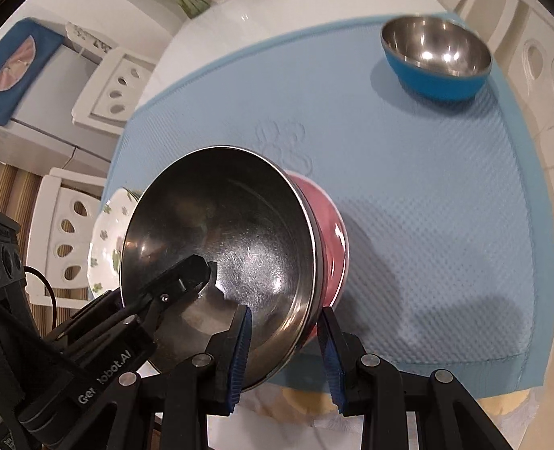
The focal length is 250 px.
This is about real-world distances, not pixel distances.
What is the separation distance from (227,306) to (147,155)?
38.1cm

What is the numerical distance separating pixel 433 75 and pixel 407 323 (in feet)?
0.711

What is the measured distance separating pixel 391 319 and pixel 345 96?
0.239m

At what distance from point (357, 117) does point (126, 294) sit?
26.5 centimetres

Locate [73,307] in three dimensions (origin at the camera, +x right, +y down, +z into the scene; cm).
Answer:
(-52.0, 19.2, 44.2)

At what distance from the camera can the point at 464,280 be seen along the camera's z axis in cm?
15.6

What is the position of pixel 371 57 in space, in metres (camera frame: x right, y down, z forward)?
(0.119, -0.220, 0.250)

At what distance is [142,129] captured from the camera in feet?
1.516

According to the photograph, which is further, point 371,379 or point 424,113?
point 424,113

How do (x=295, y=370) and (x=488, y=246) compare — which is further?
(x=295, y=370)

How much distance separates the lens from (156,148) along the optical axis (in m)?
0.403

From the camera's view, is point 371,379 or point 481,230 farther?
point 481,230

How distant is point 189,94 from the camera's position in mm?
404

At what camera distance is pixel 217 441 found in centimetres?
22.4

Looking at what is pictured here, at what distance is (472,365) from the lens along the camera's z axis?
0.430ft

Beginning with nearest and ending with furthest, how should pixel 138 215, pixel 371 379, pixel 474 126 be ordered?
pixel 371 379 → pixel 138 215 → pixel 474 126

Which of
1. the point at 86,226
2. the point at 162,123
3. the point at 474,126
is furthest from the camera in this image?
the point at 86,226

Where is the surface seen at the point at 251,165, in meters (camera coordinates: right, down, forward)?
(-0.013, -0.031, 0.125)

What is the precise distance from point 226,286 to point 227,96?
309mm

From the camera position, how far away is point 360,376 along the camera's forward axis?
2.59 inches

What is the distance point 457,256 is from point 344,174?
0.130 meters

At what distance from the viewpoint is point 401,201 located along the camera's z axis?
199 mm

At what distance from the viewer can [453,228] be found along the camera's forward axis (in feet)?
0.562
